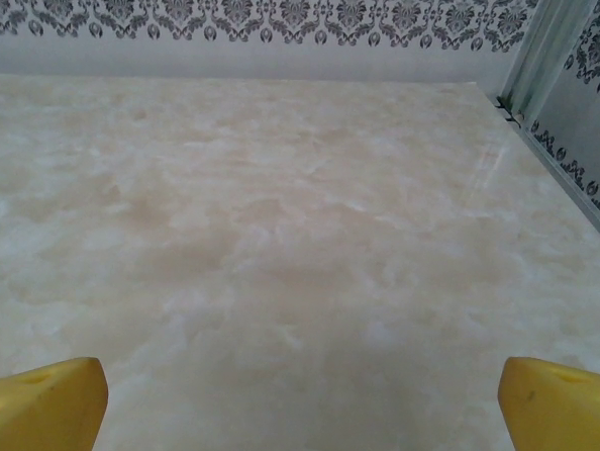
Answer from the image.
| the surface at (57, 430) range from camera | 3.0 inches |
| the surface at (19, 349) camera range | 8.2 inches |
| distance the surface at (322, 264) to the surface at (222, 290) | 2.6 inches |
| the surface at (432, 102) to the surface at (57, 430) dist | 17.3 inches |
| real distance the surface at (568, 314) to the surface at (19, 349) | 12.4 inches |
